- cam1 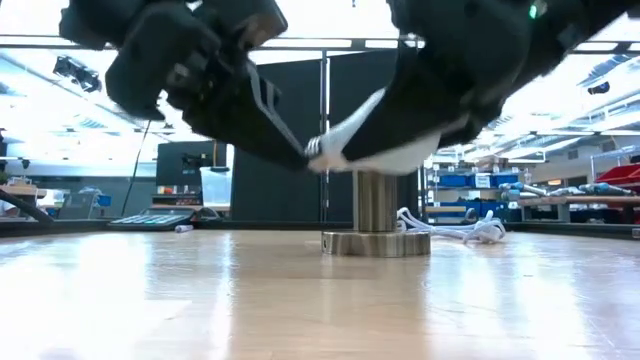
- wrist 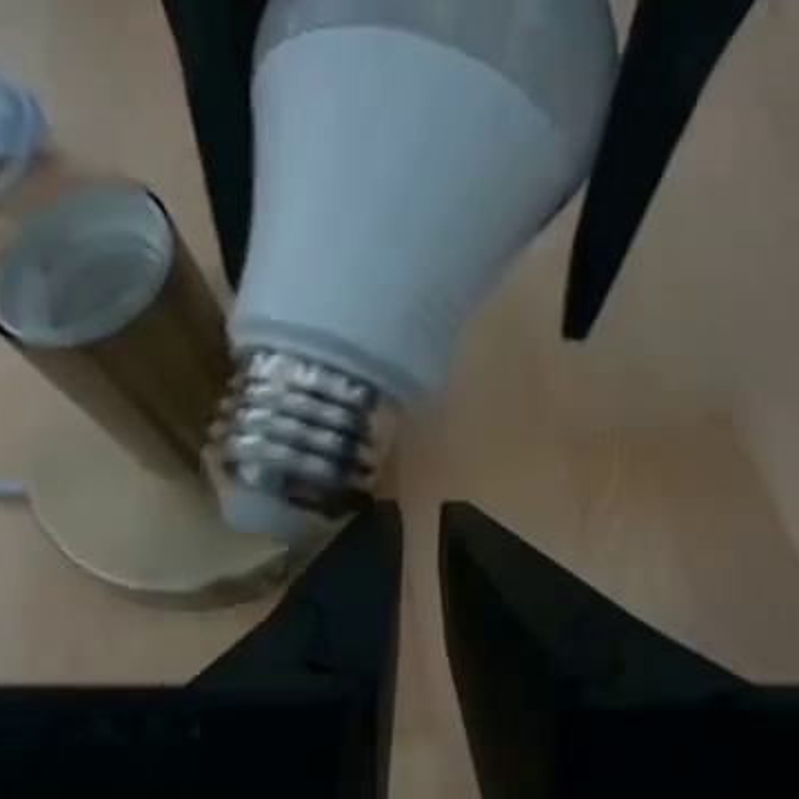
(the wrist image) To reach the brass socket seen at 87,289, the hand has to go left.
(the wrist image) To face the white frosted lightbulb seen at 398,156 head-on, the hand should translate 0.3 cm to the left and 5.4 cm up.
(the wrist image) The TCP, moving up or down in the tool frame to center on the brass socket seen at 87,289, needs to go 2.8 cm up.
